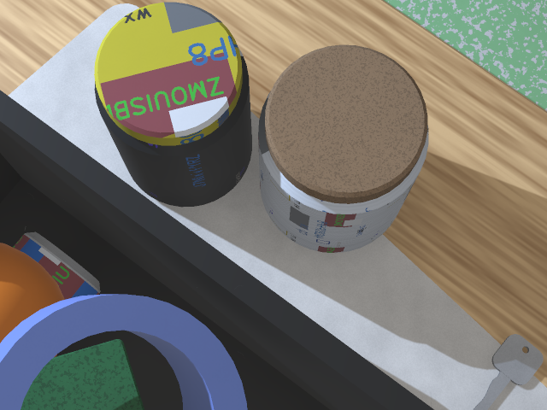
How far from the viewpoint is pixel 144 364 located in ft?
1.704

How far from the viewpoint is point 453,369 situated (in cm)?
52.2

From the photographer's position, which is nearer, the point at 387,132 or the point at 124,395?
the point at 124,395

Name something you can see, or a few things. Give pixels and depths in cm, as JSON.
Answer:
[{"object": "jar", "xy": [340, 147], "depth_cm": 43.8}]

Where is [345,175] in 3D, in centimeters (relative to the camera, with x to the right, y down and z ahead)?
(3.5, -1.4, 43.5)

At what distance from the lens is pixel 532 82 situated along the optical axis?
4.060 feet

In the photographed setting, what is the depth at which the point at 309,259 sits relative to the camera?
539 mm

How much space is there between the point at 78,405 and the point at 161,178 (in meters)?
0.140

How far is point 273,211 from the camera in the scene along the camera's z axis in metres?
0.513

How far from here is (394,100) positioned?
17.52 inches

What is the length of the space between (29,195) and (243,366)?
165mm

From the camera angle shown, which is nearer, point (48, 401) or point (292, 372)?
point (48, 401)

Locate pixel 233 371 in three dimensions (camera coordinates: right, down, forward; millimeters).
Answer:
(-16, 67, 364)

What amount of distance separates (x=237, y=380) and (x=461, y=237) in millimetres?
226

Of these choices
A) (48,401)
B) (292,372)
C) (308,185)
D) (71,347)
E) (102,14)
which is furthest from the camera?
(102,14)

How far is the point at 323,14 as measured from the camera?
583mm

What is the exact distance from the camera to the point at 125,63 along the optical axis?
1.451 feet

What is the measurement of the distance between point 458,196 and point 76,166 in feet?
0.856
